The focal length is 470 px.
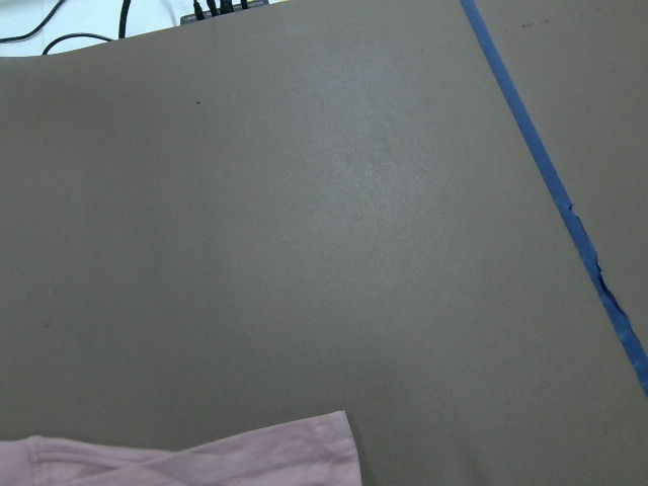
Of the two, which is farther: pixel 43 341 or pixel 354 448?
pixel 43 341

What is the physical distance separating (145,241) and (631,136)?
32.6 centimetres

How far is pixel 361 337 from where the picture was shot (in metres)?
0.270

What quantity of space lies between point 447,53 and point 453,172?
0.100 m

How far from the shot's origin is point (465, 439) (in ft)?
0.811

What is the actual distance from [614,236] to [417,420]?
0.164 metres

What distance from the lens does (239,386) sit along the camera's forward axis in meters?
0.263

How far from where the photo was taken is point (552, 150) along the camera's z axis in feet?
1.013

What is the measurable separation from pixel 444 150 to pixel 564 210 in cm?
8.3

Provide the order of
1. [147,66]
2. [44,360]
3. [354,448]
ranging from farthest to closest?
[147,66], [44,360], [354,448]

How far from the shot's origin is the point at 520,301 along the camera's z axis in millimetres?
273

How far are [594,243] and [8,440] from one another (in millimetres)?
358

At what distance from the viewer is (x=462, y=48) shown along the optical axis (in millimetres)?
344

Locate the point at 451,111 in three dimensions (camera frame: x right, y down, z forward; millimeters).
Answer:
(87, -90, 324)

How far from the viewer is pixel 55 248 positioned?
30.1 cm

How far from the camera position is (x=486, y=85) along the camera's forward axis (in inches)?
13.02

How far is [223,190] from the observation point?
0.310 m

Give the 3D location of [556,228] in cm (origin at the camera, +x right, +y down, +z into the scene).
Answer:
(14.2, -0.8, 28.8)

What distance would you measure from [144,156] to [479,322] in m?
0.244

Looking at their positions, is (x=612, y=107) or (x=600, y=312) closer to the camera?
(x=600, y=312)

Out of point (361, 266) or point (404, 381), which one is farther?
point (361, 266)

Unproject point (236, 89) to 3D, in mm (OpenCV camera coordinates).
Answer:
(-65, -111, 341)

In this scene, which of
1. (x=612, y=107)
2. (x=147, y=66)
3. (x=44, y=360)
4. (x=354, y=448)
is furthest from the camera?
(x=147, y=66)
